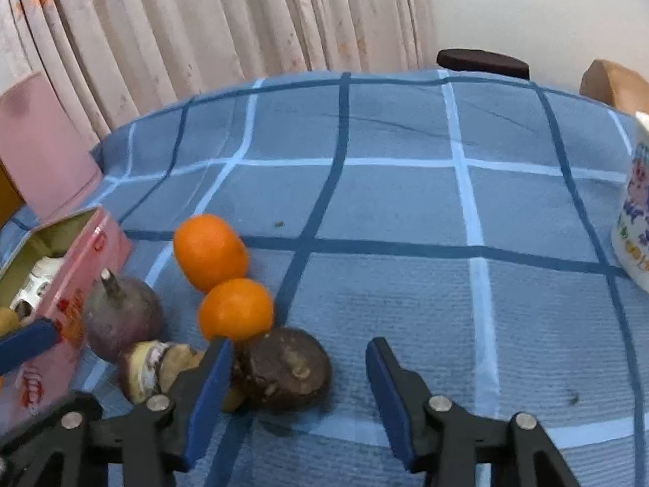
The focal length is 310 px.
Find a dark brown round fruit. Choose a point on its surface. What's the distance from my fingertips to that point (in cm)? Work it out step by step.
Where the fingertips would meet: at (299, 352), depth ~ 12.9 cm
Dark brown round fruit: at (290, 371), depth ~ 11.3 cm
Forward = object depth - fingertip depth = 11.3 - 12.9 = -1.6 cm
Right of the fingertips ~ -0.4 cm
Down from the fingertips ~ 0.3 cm
Total distance = sqrt(forward**2 + right**2 + down**2) = sqrt((-1.6)**2 + (-0.4)**2 + 0.3**2) = 1.7 cm
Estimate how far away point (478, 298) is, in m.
0.13
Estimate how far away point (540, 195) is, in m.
0.17
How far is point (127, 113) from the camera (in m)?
0.85
